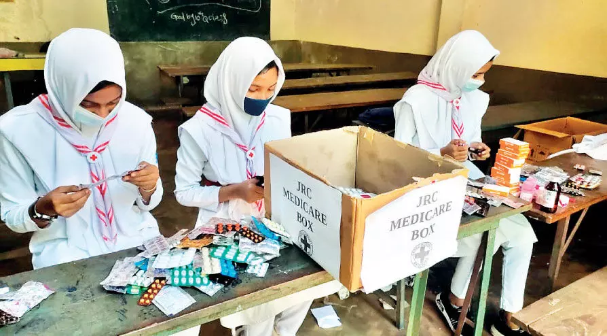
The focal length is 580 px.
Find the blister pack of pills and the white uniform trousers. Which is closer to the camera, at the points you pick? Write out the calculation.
Blister pack of pills: at (230, 254), depth ≈ 121.6 cm
White uniform trousers: at (508, 275), depth ≈ 181.5 cm
Depths: 121.6 < 181.5
Closer to the camera: blister pack of pills
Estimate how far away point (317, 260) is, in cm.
120.7
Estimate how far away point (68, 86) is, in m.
1.364
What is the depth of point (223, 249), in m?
1.237
